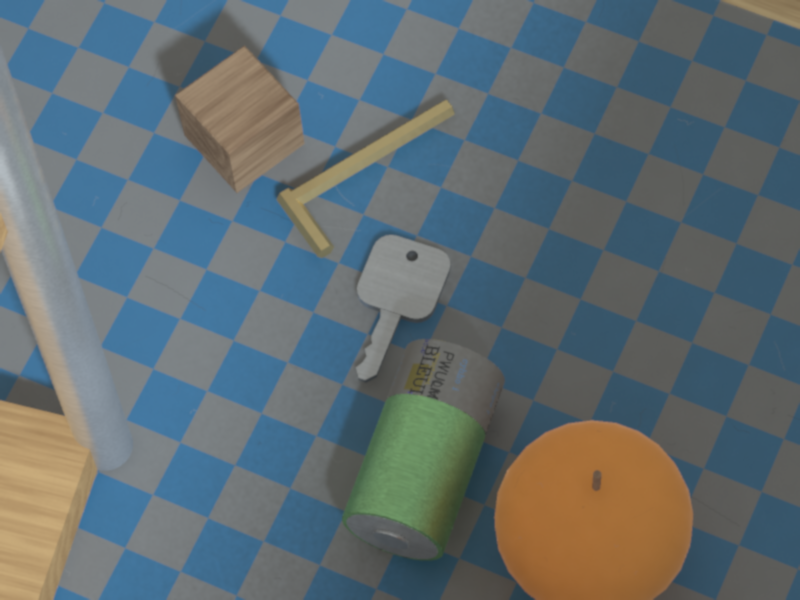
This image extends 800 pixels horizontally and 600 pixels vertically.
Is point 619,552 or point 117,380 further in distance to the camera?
point 117,380

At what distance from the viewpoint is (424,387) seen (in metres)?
0.82

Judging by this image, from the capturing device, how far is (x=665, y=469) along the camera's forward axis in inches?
31.19

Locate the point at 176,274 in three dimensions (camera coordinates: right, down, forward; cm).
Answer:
(-7.3, -0.8, 87.7)

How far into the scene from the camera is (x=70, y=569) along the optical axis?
835mm

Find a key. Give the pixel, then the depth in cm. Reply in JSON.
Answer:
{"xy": [398, 291], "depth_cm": 86.8}

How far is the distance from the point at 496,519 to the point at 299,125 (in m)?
0.16

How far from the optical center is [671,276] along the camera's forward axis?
2.855ft

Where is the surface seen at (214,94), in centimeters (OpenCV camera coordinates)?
(-6.1, -6.7, 87.2)

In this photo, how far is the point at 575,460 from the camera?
0.79m

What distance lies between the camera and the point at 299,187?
2.896 ft

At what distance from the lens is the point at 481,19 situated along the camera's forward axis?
0.91 meters

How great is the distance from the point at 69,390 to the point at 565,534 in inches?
5.99

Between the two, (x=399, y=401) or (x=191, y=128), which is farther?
(x=191, y=128)

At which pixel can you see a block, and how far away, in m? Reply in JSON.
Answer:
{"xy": [240, 119], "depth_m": 0.868}

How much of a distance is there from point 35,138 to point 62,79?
0.079 ft

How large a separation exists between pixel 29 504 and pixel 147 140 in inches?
5.59

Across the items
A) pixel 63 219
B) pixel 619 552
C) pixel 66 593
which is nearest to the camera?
pixel 619 552

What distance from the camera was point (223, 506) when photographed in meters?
0.84
